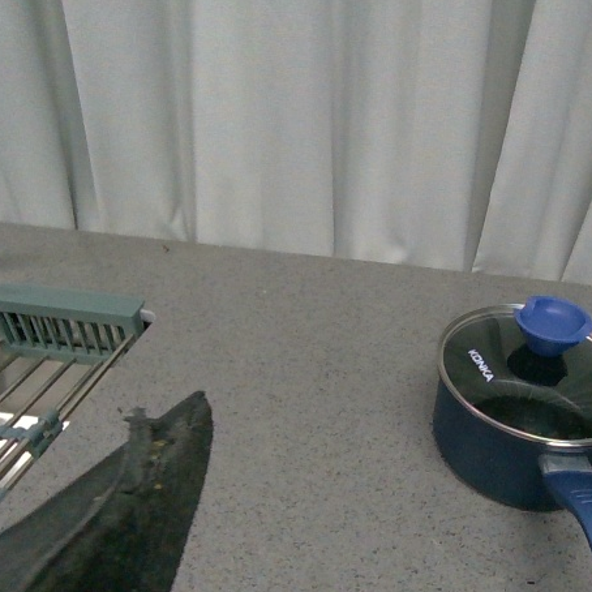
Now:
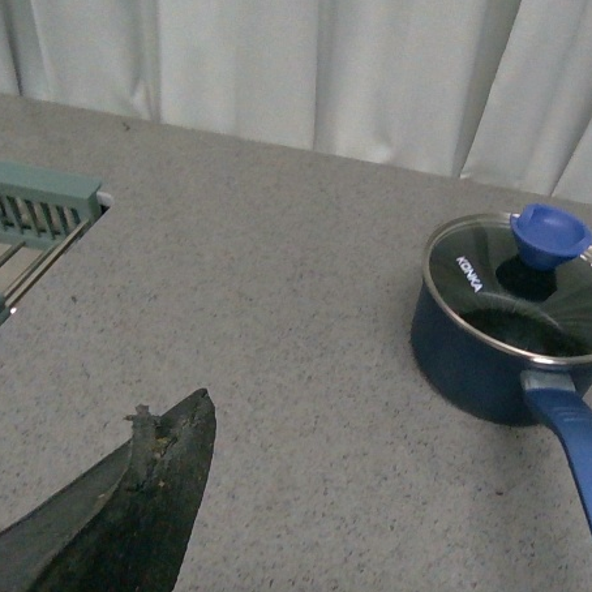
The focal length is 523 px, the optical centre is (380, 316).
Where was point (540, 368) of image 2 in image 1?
[556, 451]
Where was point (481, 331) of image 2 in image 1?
[495, 419]
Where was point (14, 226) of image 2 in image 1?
[67, 345]
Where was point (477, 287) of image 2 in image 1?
[489, 377]
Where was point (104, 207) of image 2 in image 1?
[147, 323]
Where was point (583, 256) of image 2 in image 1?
[591, 339]
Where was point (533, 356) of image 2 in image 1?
[548, 440]
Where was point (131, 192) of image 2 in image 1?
[170, 307]
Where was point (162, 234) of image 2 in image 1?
[198, 344]
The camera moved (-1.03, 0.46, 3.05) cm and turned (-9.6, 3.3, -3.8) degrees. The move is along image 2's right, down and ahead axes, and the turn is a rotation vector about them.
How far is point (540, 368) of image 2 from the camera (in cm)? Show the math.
Same point in image 1: (556, 451)
Lens distortion: small
Without the rotation = (556, 451) rotated by (9.6, -3.3, 3.8) degrees = (512, 369)
Parallax in x = 512 - 540 = -28 px
Pixels from centre = 512 - 380 = 132 px
Depth = (focal length * move right - pixels from centre * move ahead) / parallax = (523 * (-1.03) - 132 * 3.05) / (-28) = (-538.69 - 402.6) / (-28) = -941.29 / (-28) = 33.6 cm
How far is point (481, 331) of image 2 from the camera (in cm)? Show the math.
Same point in image 1: (495, 419)
Lens distortion: small
Without the rotation = (495, 419) rotated by (9.6, -3.3, 3.8) degrees = (458, 336)
Parallax in x = 458 - 481 = -23 px
Pixels from centre = 458 - 380 = 78 px
Depth = (focal length * move right - pixels from centre * move ahead) / parallax = (523 * (-1.03) - 78 * 3.05) / (-23) = (-538.69 - 237.9) / (-23) = -776.59 / (-23) = 33.8 cm
